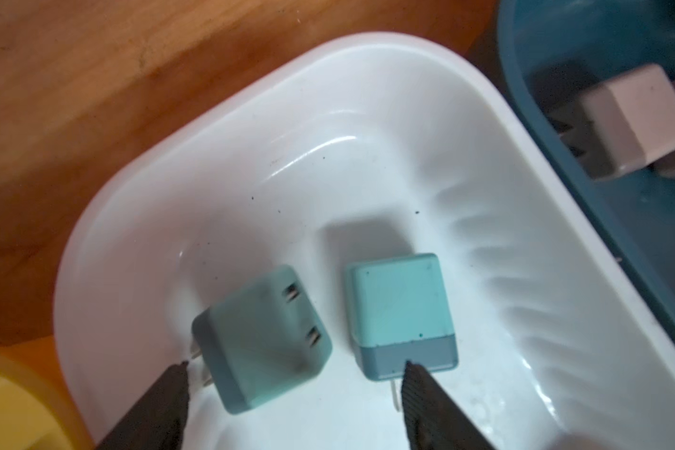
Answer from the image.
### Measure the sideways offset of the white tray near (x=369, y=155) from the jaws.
right: 4.1 cm

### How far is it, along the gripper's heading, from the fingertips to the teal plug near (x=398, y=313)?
3.7 cm

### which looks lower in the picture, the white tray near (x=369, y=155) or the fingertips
the fingertips

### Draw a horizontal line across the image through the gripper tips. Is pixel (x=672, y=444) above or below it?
below

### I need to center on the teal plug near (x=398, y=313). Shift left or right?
right

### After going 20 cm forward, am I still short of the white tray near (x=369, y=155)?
no

